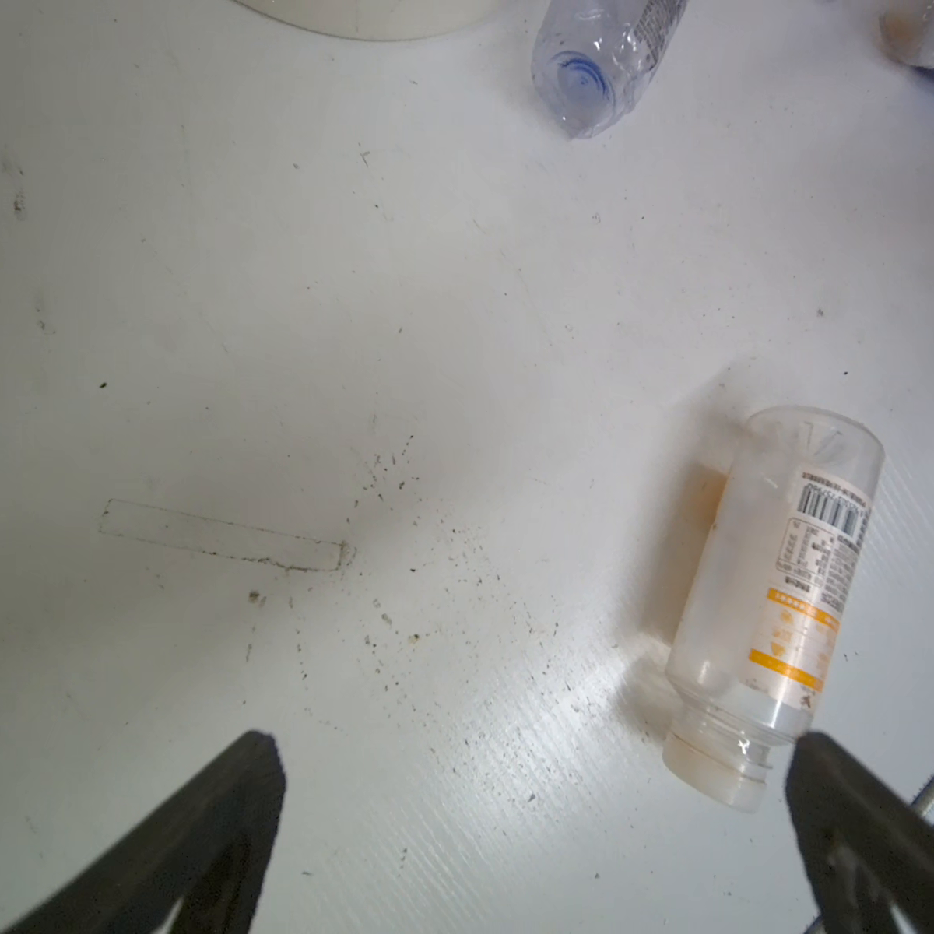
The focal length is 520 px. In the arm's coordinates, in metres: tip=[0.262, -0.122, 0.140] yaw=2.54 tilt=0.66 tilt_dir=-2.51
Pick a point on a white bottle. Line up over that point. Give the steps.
White bottle: pixel (759, 627)
Going straight down, the gripper lands at: (461, 642)
Gap right in the image ≈ 0.103 m
Gap up in the image ≈ 0.009 m
Image right, in the arm's axes = (cos(yaw), sin(yaw)) = (cos(2.54), sin(2.54)) = (-0.824, 0.566)
Image up, in the arm's axes = (-sin(yaw), cos(yaw)) = (-0.566, -0.824)
Move = gap right × image right + gap up × image up = 0.103 × (-0.824, 0.566) + 0.009 × (-0.566, -0.824) = (-0.090, 0.051) m
Target = tip + move = (0.262, -0.122) + (-0.090, 0.051) = (0.172, -0.071) m
Distance to move = √((-0.090)² + 0.051²) = 0.103 m
Lined up to begin with (within 0.02 m)? 0.103 ≥ 0.02, so no
